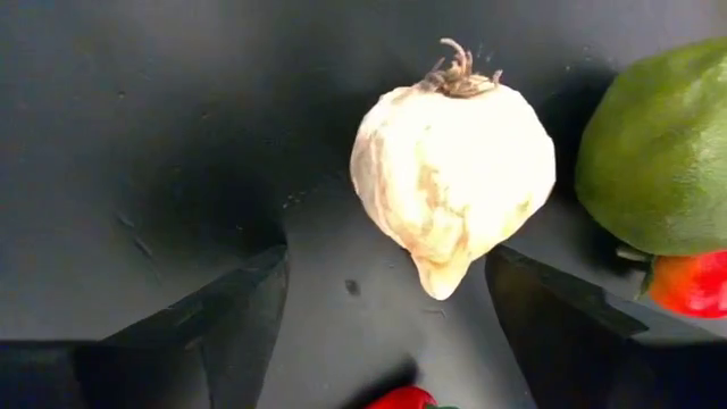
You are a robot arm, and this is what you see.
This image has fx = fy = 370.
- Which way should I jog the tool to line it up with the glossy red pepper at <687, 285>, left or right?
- Right
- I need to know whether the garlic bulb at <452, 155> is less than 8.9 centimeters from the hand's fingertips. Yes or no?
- Yes
